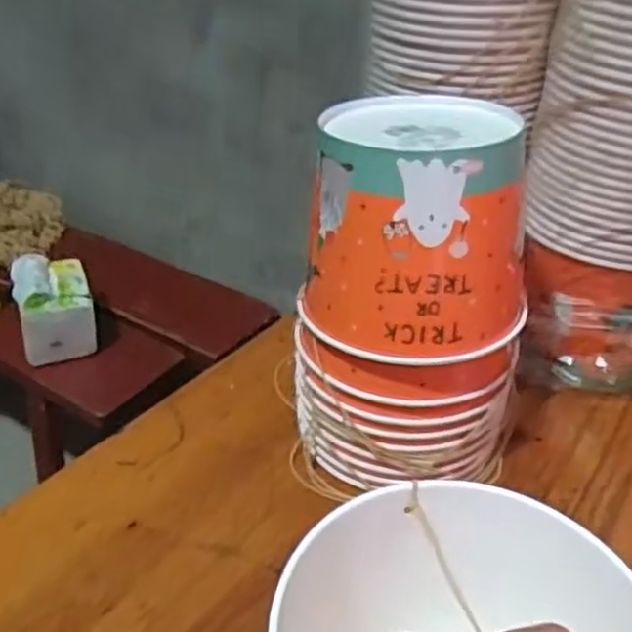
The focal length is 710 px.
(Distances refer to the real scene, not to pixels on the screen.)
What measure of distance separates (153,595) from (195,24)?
3.124 ft

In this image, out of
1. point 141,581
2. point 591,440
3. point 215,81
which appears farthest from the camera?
point 215,81

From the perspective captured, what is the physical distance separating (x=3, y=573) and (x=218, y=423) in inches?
7.73

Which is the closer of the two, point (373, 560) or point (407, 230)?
point (373, 560)

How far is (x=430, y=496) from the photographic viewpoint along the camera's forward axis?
1.168 ft

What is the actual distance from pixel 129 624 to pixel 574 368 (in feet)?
1.340

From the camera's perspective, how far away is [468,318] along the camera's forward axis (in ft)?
1.483

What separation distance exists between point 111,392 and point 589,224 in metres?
0.639

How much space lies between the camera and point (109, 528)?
0.488 meters

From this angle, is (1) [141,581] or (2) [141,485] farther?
(2) [141,485]

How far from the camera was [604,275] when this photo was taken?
21.51 inches

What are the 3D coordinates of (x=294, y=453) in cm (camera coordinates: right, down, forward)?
(-1.7, 10.6, 54.5)

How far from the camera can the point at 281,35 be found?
1.088 meters

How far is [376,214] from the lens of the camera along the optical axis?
0.425 m

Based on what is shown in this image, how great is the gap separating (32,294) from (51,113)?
99.7 centimetres

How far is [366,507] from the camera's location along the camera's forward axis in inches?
13.70

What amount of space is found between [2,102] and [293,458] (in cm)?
149.7

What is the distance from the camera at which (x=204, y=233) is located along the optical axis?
1269 mm

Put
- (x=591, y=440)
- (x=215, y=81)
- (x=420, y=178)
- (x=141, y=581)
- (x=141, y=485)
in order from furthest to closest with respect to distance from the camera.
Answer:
1. (x=215, y=81)
2. (x=591, y=440)
3. (x=141, y=485)
4. (x=141, y=581)
5. (x=420, y=178)

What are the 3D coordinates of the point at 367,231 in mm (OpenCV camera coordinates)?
(32, -52, 432)

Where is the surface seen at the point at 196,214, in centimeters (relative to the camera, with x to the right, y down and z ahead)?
(-21.5, -18.3, 127.7)

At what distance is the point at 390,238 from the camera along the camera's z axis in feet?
1.398
